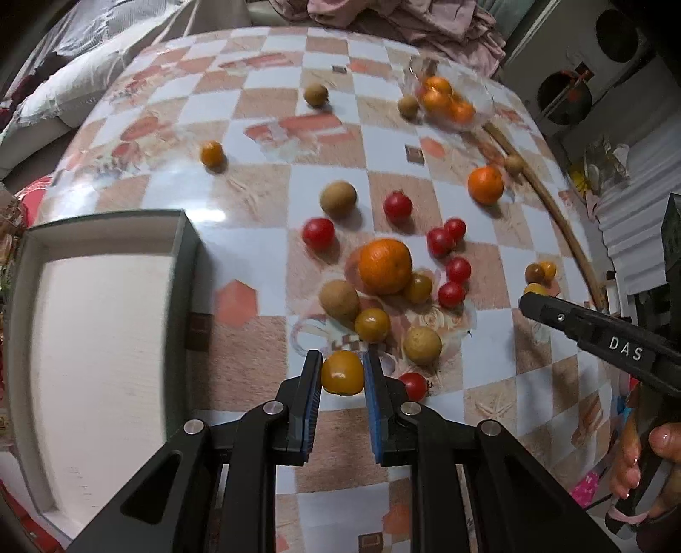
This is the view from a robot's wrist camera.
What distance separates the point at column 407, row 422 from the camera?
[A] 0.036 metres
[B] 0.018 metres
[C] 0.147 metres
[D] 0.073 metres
[D]
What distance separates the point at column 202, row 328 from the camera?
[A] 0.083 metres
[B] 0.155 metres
[B]
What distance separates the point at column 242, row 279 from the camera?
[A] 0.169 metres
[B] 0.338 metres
[A]
